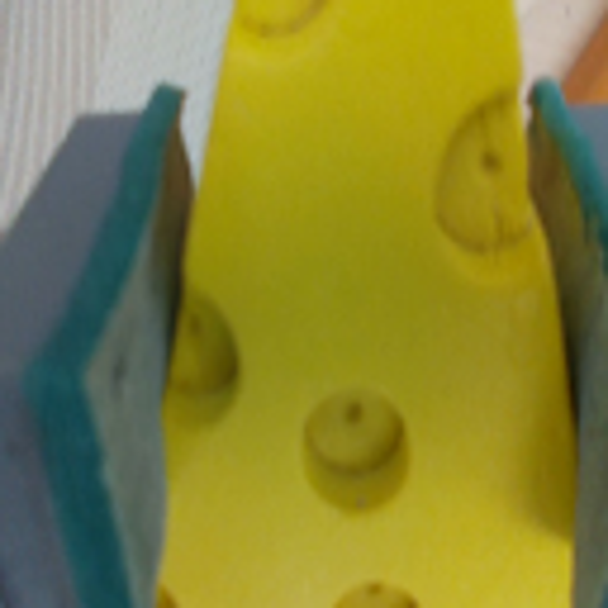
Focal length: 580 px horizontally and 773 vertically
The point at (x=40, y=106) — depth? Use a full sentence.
The range from the camera to the point at (x=40, y=106) is 0.220m.
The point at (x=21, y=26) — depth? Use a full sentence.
The range from the camera to the point at (x=21, y=26) is 0.211m.
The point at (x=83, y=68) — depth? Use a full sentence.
The range from the camera to the point at (x=83, y=68) is 0.216m.
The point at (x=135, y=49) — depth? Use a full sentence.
The range from the camera to the point at (x=135, y=49) is 0.214m.
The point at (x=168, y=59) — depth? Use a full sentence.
The range from the camera to the point at (x=168, y=59) is 0.215m.
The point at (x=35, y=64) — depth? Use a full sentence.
The range from the camera to the point at (x=35, y=64) is 0.215m.
